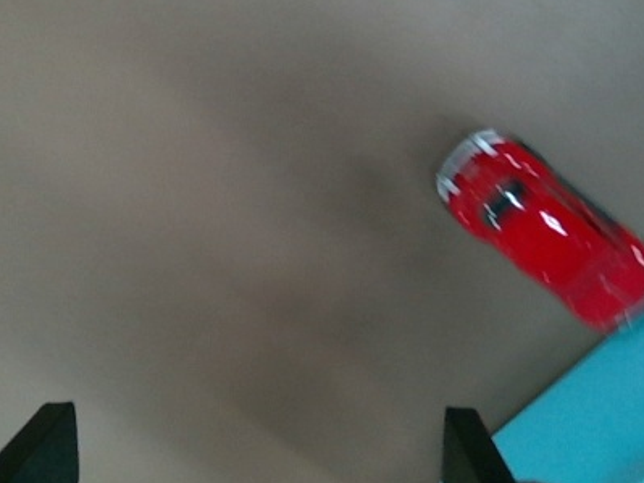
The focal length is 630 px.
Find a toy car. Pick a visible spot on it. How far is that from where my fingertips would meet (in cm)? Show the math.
Where the fingertips would meet: pixel (266, 422), depth ~ 16.4 cm
Toy car: pixel (499, 188), depth ~ 28.0 cm
Forward = object depth - fingertip depth = 28.0 - 16.4 = 11.6 cm
Right of the fingertips ~ 9.7 cm
Down from the fingertips ~ -6.3 cm
Distance = sqrt(forward**2 + right**2 + down**2) = sqrt(11.6**2 + 9.7**2 + (-6.3)**2) = 16.4 cm
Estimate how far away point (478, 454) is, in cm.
12.3
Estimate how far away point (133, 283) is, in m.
0.347
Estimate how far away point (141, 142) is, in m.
0.321
